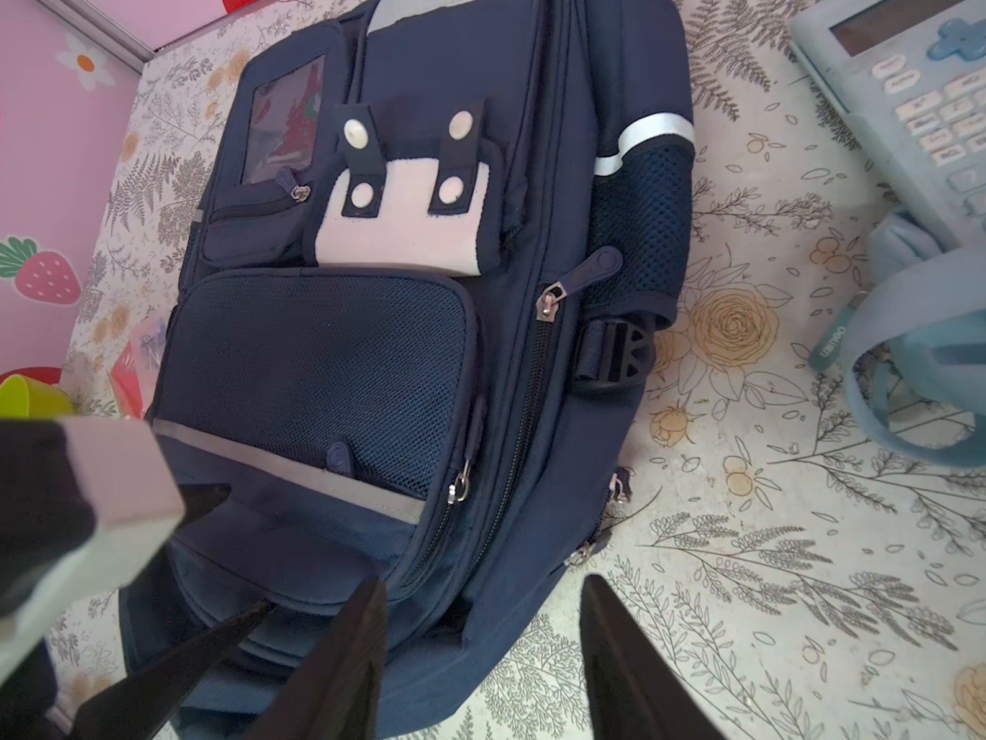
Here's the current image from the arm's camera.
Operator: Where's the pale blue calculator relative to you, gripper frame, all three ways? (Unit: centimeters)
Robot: right 19.3 / up 10.6 / forward 13.3
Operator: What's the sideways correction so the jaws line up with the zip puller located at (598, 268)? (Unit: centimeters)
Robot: right 5.5
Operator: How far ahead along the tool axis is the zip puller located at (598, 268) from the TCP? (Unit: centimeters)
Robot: 12.3
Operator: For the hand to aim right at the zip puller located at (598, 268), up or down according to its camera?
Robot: up
